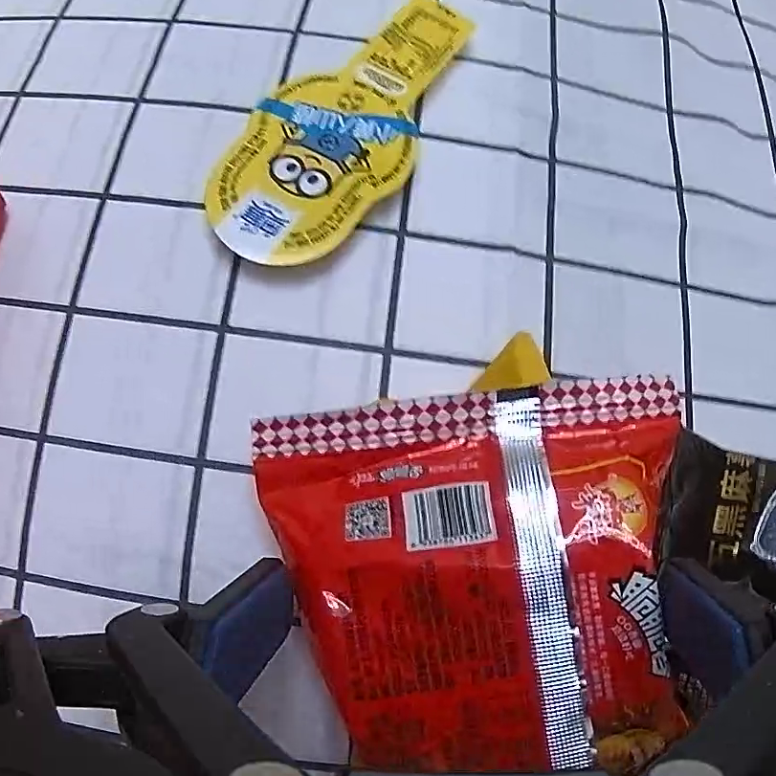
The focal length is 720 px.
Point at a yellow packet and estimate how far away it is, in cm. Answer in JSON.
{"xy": [328, 146], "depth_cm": 20.0}
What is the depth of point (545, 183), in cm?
22.4
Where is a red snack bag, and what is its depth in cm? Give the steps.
Pixel: (466, 544)
Opposite edges: (295, 583), (653, 576)
Span in pixels = sqrt((653 - 295)^2 + (583 - 576)^2) = 358 px
Actual span ≈ 7.2 cm
Distance from the camera = focal length * actual span / span in pixels = 720 * 7.2 / 358 = 14.5 cm
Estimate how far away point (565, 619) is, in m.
0.135
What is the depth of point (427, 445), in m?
0.143
